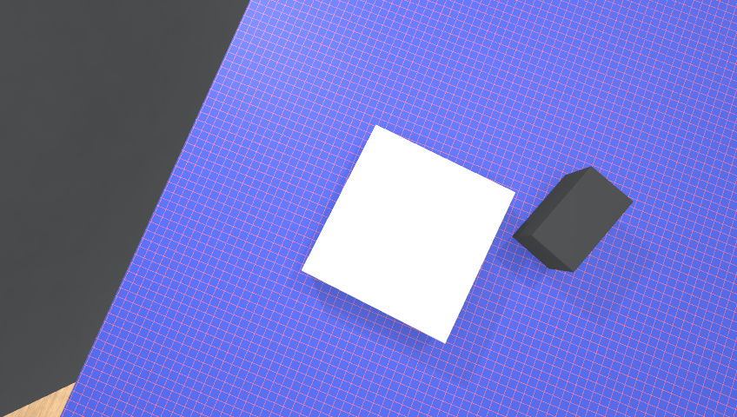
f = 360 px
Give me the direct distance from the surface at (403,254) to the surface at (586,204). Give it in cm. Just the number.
23.8
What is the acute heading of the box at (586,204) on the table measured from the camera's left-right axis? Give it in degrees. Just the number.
48
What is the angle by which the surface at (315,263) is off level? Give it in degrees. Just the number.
0
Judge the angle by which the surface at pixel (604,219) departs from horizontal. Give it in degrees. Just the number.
0
